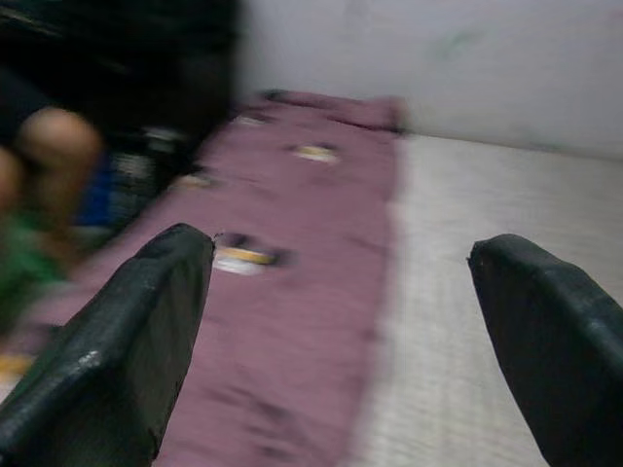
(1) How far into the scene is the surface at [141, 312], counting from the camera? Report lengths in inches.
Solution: approx. 2.5 inches
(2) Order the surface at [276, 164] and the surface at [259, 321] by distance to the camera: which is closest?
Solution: the surface at [259, 321]
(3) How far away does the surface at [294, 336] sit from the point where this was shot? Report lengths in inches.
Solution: approx. 20.9 inches
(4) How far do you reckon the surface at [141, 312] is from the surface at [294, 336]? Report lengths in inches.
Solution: approx. 19.1 inches
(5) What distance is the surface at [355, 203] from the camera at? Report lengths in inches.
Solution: approx. 32.6 inches
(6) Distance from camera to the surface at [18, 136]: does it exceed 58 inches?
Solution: no
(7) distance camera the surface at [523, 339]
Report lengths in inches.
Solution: approx. 3.1 inches
